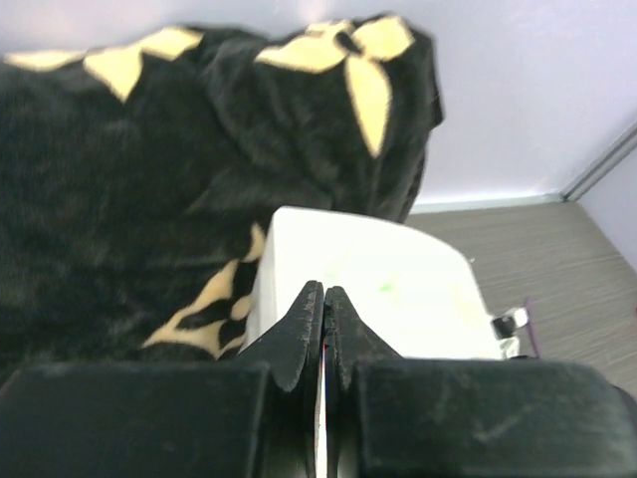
Which of pixel (513,143) and pixel (311,58) is the camera farther from?
a) pixel (311,58)
b) pixel (513,143)
-> b)
Please tell me whether pixel (405,256) or pixel (533,346) is farther from the camera.
a) pixel (405,256)
b) pixel (533,346)
-> b)
Where along the depth axis is pixel (99,151), counting from the camera?
a) 0.448 metres
b) 0.271 metres
-> b)
Check which of pixel (512,86) and pixel (45,82) is farther from the camera.
a) pixel (512,86)
b) pixel (45,82)
-> a)
Distance of pixel (311,58) relative to pixel (533,346)?
a) 1.068 metres
b) 0.535 metres
-> b)
